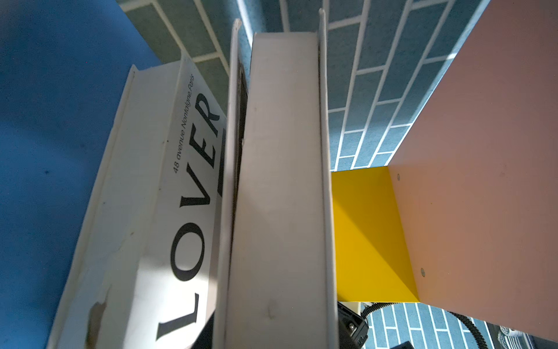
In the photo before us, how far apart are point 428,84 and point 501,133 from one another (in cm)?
18.9

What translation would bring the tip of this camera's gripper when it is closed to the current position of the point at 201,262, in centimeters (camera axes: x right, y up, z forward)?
(-4.7, 0.5, 4.1)

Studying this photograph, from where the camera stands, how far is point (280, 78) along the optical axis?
9.8 centimetres

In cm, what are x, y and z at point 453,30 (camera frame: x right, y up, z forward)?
(20.2, 16.7, 21.8)

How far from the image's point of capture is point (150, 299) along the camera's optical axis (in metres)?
0.093

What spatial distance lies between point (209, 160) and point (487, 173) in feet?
0.715

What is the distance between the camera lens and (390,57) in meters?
0.247

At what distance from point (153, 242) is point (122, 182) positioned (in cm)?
4.0

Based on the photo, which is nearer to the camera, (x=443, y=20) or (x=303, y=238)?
(x=303, y=238)

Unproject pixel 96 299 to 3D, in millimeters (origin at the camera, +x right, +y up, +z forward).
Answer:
(-77, -44, 86)

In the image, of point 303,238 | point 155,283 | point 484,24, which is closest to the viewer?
point 303,238

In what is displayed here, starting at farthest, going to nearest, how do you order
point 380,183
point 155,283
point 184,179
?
1. point 380,183
2. point 184,179
3. point 155,283

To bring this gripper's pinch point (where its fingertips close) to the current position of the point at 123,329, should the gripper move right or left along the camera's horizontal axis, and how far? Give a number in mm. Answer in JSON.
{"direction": "left", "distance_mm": 60}

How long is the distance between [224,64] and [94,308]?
0.854 ft

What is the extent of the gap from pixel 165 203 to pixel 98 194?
0.039 m

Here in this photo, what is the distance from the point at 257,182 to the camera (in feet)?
0.266

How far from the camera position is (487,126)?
5.88 inches

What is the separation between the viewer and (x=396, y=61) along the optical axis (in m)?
0.253

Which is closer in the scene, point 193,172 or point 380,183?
point 193,172

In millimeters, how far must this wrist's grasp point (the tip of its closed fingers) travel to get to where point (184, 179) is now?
84

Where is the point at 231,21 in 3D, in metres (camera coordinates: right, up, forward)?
(-0.043, 0.169, 0.209)

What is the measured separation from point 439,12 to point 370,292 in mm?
325

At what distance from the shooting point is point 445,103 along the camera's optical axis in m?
0.192

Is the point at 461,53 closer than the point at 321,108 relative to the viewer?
No

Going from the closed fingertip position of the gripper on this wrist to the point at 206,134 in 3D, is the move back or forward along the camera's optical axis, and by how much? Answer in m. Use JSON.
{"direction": "forward", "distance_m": 0.060}

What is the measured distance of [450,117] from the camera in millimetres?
186

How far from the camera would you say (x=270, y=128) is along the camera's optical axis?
90mm
